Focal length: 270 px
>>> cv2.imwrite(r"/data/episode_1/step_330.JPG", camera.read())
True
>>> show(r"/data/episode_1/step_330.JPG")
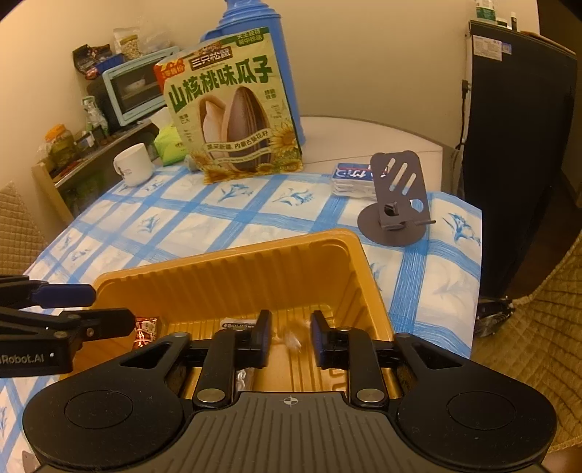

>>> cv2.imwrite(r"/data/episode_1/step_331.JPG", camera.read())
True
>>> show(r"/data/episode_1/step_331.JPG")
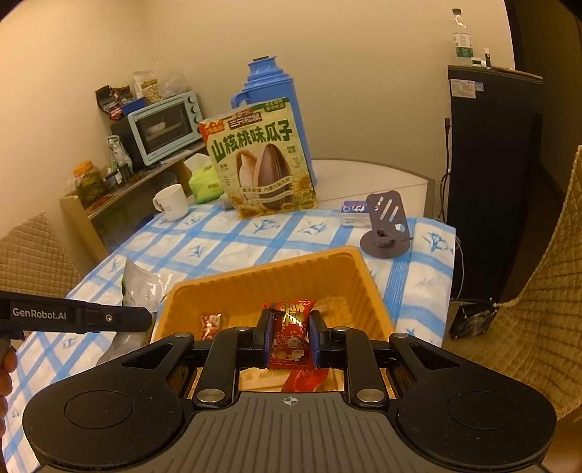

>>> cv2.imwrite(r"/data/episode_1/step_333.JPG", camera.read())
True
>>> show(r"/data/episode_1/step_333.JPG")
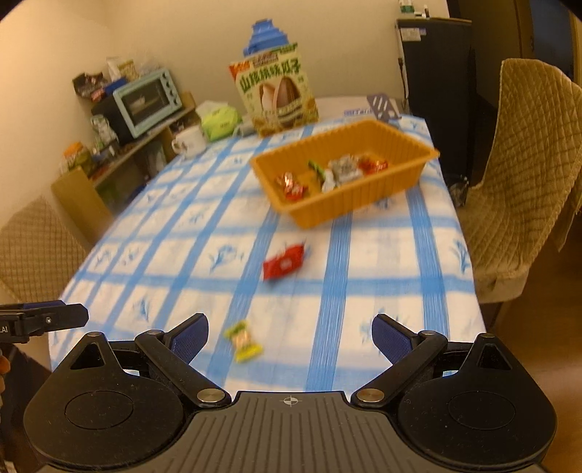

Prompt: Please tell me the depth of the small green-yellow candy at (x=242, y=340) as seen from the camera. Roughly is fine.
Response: 29 centimetres

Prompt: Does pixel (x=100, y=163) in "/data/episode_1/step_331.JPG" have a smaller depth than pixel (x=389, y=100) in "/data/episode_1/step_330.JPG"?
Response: no

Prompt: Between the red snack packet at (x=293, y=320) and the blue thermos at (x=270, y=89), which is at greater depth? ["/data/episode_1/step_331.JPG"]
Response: the blue thermos

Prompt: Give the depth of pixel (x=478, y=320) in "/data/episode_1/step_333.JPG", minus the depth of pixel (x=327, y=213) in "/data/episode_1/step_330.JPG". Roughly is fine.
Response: -12 centimetres

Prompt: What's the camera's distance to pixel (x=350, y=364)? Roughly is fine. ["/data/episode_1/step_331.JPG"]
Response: 7 centimetres

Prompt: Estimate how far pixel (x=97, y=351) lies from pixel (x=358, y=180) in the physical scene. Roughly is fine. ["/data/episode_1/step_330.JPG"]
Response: 38 centimetres

